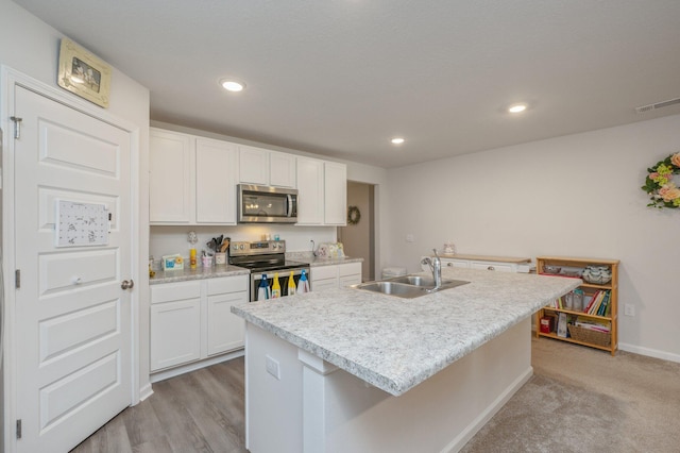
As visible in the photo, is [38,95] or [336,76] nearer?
[38,95]

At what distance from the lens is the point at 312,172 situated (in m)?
4.04

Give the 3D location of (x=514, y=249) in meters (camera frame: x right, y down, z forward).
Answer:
(2.29, 0.30, 3.98)

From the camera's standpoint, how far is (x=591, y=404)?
2230 mm

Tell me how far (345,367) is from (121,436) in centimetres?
188

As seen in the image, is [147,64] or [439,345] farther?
[147,64]

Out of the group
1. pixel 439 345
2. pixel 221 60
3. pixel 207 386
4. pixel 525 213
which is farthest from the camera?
pixel 525 213

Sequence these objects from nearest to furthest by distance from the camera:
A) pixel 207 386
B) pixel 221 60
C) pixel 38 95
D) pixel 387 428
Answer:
pixel 387 428, pixel 38 95, pixel 221 60, pixel 207 386

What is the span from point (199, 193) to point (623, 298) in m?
4.55

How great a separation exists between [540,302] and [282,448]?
59.0 inches

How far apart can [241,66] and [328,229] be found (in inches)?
114

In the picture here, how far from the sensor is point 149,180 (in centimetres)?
267

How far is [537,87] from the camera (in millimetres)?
2332

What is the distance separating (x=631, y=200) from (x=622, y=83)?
1.51 metres

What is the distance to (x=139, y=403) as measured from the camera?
2.22 metres

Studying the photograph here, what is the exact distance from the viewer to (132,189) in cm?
218

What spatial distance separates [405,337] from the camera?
1.10 metres

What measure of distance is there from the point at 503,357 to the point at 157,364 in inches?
106

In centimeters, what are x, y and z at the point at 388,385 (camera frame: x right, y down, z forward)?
(13, 41, 79)

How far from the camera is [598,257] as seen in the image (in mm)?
3361

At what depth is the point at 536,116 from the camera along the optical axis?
2939mm

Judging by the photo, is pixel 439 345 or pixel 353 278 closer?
pixel 439 345

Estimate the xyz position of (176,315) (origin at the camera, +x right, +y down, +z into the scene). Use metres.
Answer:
(-1.38, 0.75, 2.58)
